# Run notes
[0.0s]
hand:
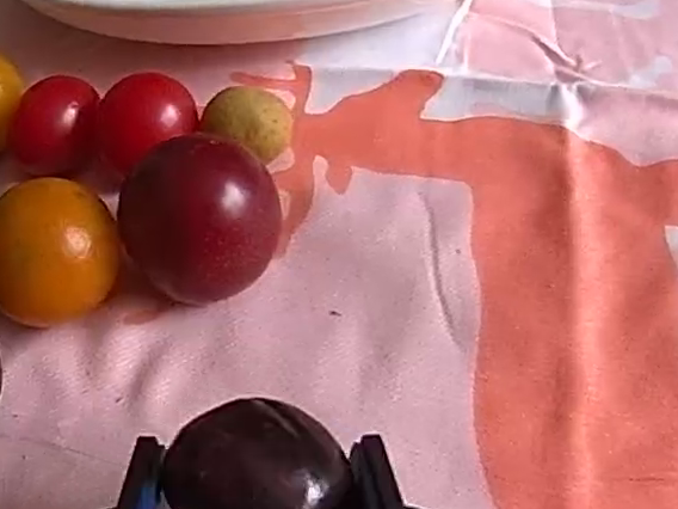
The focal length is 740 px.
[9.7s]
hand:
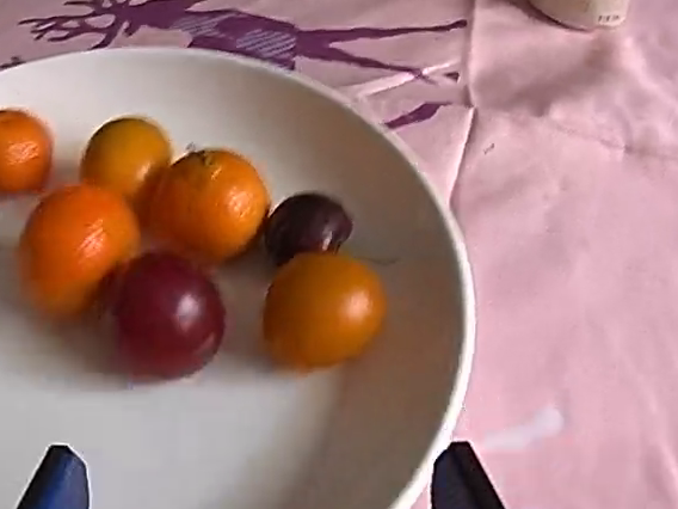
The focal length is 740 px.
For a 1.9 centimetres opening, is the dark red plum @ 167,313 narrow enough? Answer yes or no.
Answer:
No
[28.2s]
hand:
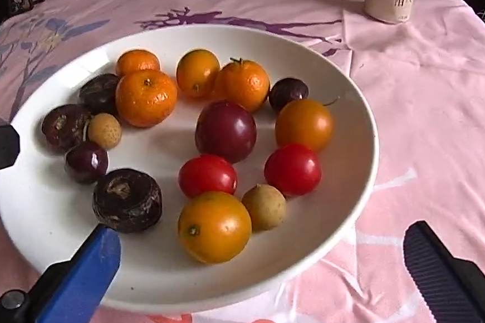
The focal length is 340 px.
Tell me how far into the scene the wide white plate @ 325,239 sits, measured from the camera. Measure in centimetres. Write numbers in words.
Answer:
Fifteen centimetres
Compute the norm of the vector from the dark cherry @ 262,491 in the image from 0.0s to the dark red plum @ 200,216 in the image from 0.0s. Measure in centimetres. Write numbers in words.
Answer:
Eight centimetres
